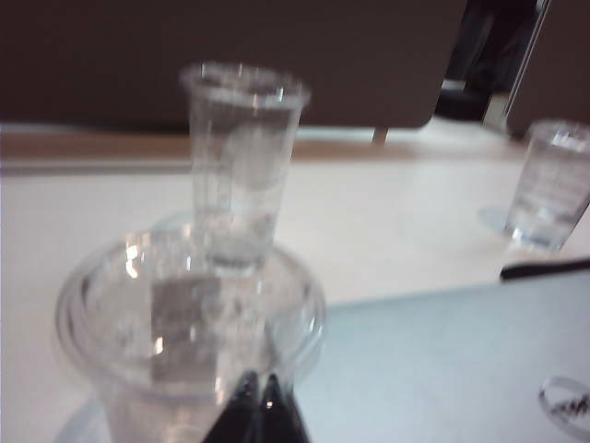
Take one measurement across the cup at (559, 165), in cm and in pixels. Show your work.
Actual size ≈ 14.6 cm
Endpoints: (539, 247), (570, 121)
Size in the image = √((570 − 539)² + (247 − 121)²) = 130 px
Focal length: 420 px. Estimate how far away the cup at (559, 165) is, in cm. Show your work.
Distance from the camera = focal length × actual size / size in the image = 420 × 14.6 / 130 = 47.2 cm
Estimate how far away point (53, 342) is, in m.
0.269
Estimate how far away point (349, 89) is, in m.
0.700
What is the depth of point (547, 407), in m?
0.249
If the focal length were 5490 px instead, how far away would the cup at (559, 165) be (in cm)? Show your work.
Distance from the camera = focal length × actual size / size in the image = 5490 × 14.6 / 130 = 616.6 cm
